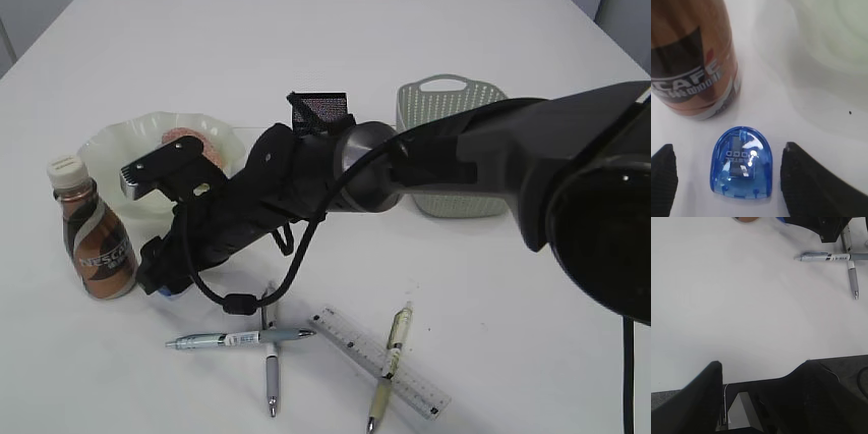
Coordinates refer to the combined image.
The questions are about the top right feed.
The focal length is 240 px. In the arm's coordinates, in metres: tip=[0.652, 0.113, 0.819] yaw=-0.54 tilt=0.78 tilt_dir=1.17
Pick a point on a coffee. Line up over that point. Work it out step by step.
Coffee: pixel (680, 55)
Where the gripper would land: (731, 155)
Gap right in the image: about -0.015 m
Gap up in the image: about 0.034 m
Image right, in the arm's axes = (cos(yaw), sin(yaw)) = (cos(-0.54), sin(-0.54)) = (0.858, -0.514)
Image up, in the arm's axes = (-sin(yaw), cos(yaw)) = (0.514, 0.858)
Move = gap right * image right + gap up * image up = -0.015 * (0.858, -0.514) + 0.034 * (0.514, 0.858) = (0.005, 0.037) m
Goal = tip + move = (0.652, 0.113) + (0.005, 0.037) = (0.657, 0.150) m
Distance to move = sqrt(0.005^2 + 0.037^2) = 0.037 m
Lined up before the move (within 0.02 m)? 0.037 >= 0.02, so no
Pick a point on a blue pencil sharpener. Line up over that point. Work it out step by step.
Blue pencil sharpener: pixel (741, 162)
Where the gripper would land: (731, 155)
Gap right in the image: about 0.006 m
Gap up in the image: about -0.004 m
Image right, in the arm's axes = (cos(yaw), sin(yaw)) = (cos(-0.54), sin(-0.54)) = (0.858, -0.514)
Image up, in the arm's axes = (-sin(yaw), cos(yaw)) = (0.514, 0.858)
Move = gap right * image right + gap up * image up = 0.006 * (0.858, -0.514) + (-0.004) * (0.514, 0.858) = (0.003, -0.007) m
Goal = tip + move = (0.652, 0.113) + (0.003, -0.007) = (0.655, 0.106) m
Distance to move = sqrt(0.003^2 + (-0.007)^2) = 0.008 m
Lined up before the move (within 0.02 m)? 0.008 < 0.02, so yes
